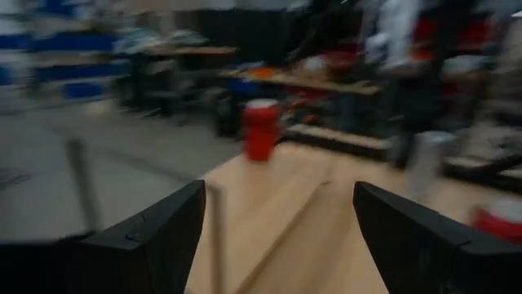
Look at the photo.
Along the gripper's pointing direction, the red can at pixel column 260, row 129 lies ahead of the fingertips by 0.41 m.
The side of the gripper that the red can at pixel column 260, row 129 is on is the left.
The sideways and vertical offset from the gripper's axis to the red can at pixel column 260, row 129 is 0.02 m to the left and 0.09 m down.
